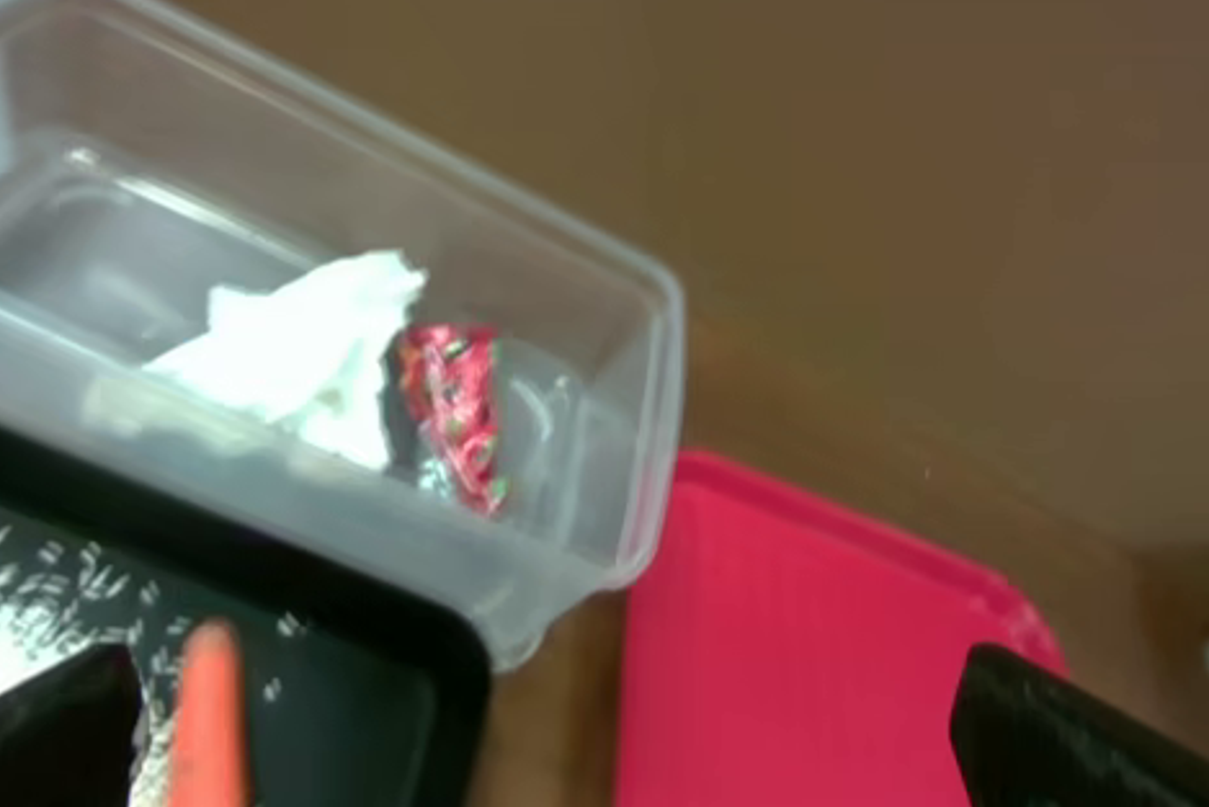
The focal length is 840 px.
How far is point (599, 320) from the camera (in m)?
0.430
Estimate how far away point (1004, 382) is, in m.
0.567
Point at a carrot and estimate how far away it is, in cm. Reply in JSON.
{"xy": [207, 800], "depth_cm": 26.3}
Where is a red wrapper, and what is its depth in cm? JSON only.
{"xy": [447, 351], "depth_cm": 42.9}
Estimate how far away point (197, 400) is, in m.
0.260
